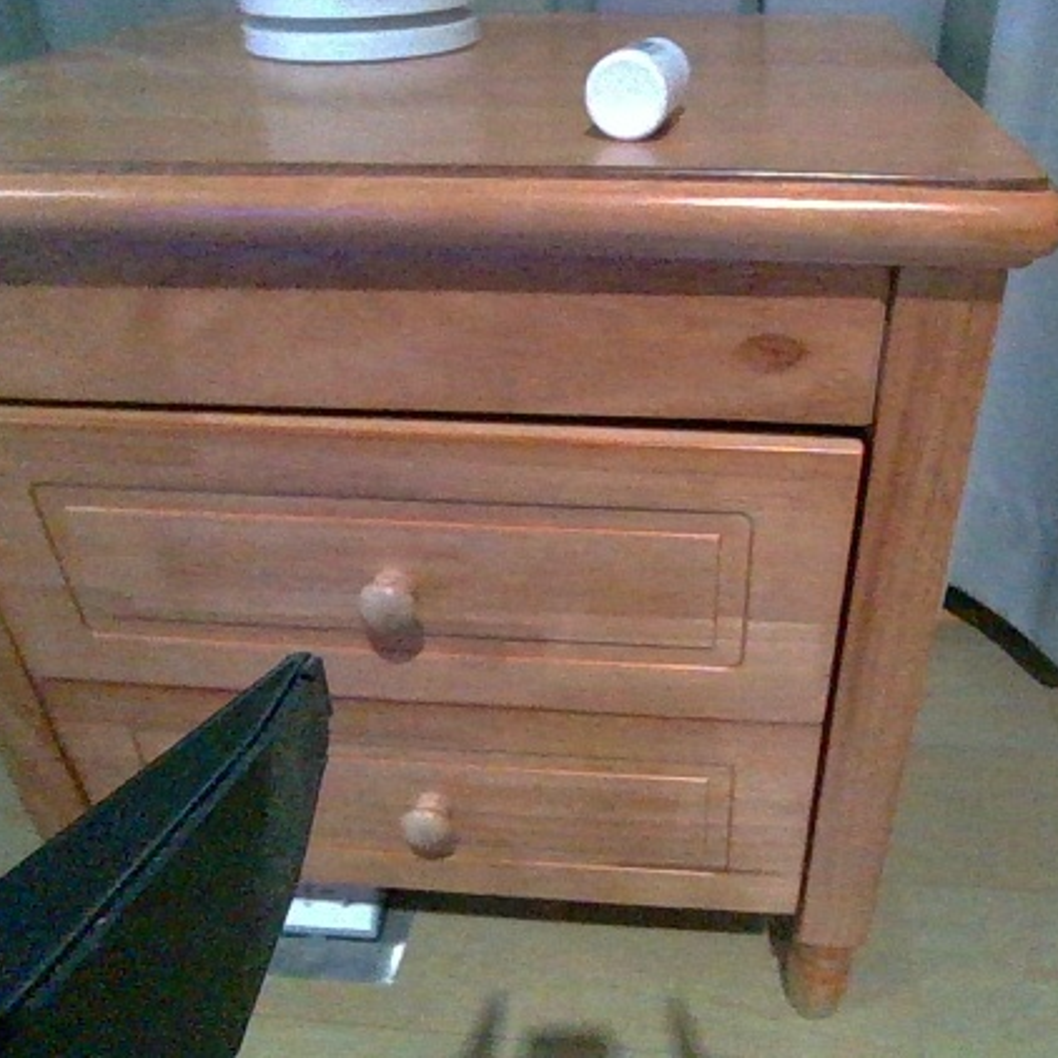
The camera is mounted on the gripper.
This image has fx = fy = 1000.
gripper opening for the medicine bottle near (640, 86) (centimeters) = 3.0
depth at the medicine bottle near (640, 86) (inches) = 13.9
